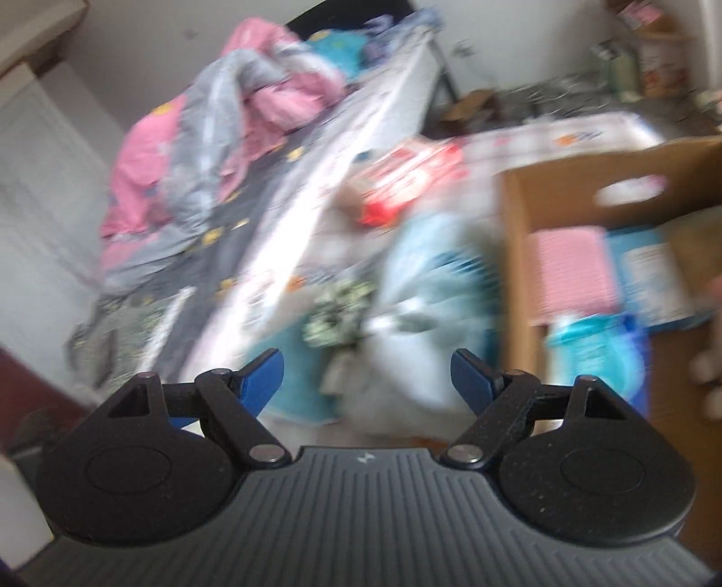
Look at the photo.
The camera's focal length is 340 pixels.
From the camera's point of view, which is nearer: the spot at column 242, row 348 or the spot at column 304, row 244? the spot at column 242, row 348
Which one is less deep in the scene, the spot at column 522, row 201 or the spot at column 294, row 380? the spot at column 522, row 201
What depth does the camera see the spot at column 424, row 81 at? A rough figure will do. approximately 131 centimeters
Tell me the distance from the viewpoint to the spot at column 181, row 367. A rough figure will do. approximately 48 centimeters
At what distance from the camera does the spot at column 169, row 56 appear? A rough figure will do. approximately 197 centimeters
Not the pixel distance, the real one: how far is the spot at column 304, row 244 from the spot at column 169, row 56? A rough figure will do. approximately 266 centimeters
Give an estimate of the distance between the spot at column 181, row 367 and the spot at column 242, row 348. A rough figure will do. approximately 12 centimeters
